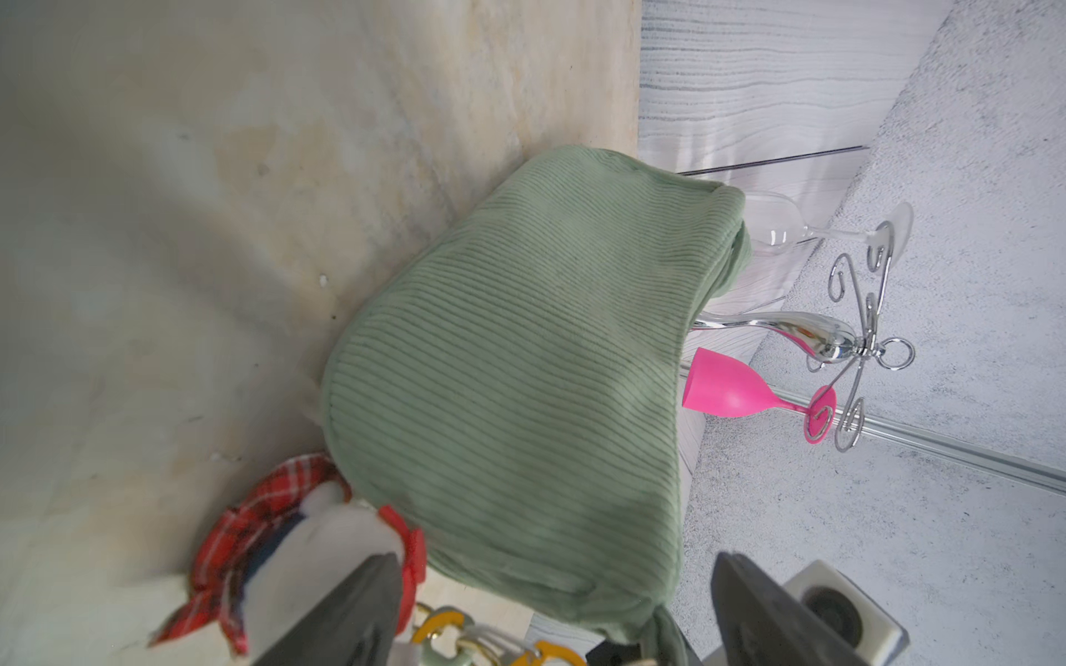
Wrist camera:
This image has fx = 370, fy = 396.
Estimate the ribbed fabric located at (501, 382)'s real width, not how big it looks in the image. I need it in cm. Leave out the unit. 12.7
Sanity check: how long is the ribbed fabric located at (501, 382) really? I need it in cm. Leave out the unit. 21.1
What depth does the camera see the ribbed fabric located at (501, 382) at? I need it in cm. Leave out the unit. 13.5
